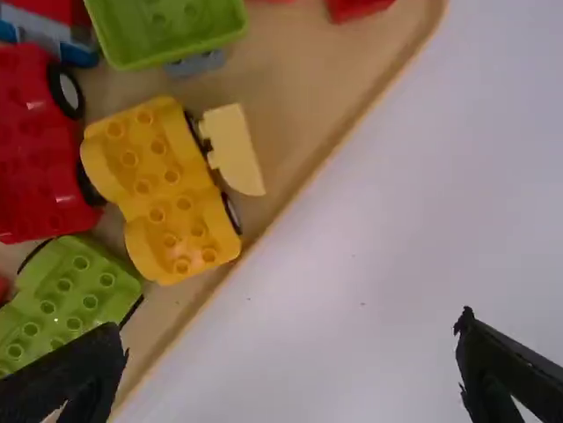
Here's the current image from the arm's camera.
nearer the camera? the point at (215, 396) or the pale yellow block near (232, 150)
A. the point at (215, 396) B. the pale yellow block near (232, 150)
B. the pale yellow block near (232, 150)
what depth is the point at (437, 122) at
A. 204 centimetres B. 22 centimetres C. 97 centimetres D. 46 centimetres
B. 22 centimetres
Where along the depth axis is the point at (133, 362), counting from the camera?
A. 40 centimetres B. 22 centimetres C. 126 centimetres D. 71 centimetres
B. 22 centimetres
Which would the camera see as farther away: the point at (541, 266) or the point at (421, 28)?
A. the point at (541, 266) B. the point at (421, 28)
A. the point at (541, 266)
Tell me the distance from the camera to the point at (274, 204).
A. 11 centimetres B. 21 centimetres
B. 21 centimetres
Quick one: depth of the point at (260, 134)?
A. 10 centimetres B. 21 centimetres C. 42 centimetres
B. 21 centimetres
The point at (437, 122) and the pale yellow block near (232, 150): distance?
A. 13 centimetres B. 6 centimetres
A. 13 centimetres
